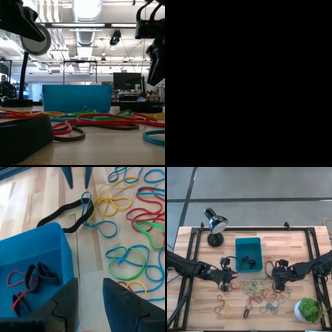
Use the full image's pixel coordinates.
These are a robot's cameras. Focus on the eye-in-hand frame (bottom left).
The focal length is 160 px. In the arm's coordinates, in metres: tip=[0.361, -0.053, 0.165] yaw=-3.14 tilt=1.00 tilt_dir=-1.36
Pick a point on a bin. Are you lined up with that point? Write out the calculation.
Bin: at (4, 279)
Going straight down, the gripper lands at: (116, 330)
Gap right in the image: about -0.223 m
Gap up in the image: about 0.113 m
Image right, in the arm's axes = (cos(yaw), sin(yaw)) = (cos(-3.14), sin(-3.14)) = (-1.000, -0.002)
Image up, in the arm's axes = (-sin(yaw), cos(yaw)) = (0.002, -1.000)
Move = gap right * image right + gap up * image up = -0.223 * (-1.000, -0.002) + 0.113 * (0.002, -1.000) = (0.223, -0.113) m
Goal = tip + move = (0.361, -0.053) + (0.223, -0.113) = (0.584, -0.166) m
Distance to move = sqrt(0.223^2 + (-0.113)^2) = 0.250 m
Lined up (within 0.02 m)? 0.250 >= 0.02, so no
